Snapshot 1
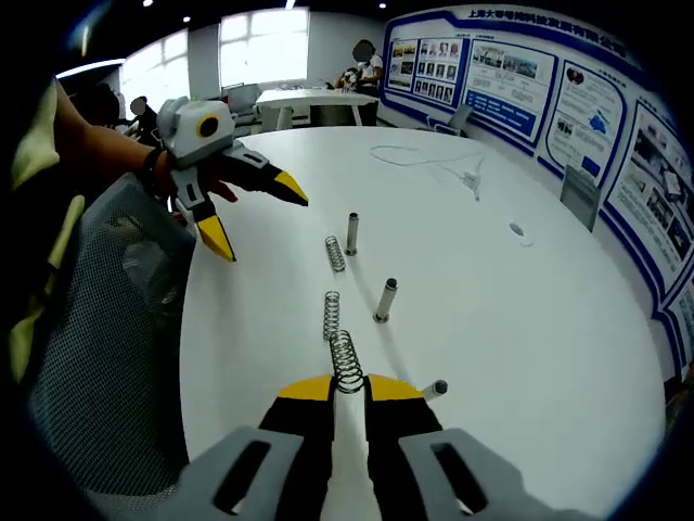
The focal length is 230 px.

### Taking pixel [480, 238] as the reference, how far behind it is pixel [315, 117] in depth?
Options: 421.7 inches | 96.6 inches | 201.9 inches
96.6 inches

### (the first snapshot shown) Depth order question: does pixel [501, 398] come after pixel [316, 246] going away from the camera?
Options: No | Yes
No

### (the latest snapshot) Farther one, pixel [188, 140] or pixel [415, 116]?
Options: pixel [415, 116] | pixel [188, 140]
pixel [415, 116]

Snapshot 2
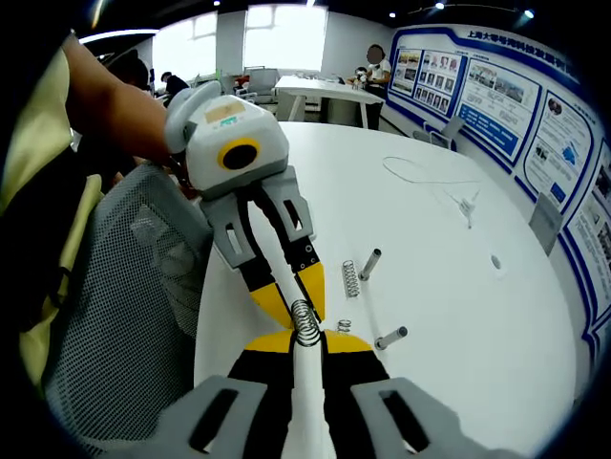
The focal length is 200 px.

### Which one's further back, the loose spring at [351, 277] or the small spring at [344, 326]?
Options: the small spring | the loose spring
the loose spring

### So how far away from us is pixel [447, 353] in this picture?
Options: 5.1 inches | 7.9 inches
7.9 inches

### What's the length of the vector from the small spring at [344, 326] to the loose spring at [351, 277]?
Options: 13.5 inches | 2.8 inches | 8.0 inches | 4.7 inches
2.8 inches

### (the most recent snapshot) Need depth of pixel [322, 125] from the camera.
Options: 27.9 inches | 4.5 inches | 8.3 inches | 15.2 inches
27.9 inches

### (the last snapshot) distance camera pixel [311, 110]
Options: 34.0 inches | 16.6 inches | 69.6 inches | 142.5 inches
142.5 inches

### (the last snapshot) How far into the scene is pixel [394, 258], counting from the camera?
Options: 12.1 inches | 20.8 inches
12.1 inches

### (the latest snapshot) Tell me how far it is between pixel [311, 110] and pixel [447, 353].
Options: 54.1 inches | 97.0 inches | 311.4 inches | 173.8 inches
173.8 inches

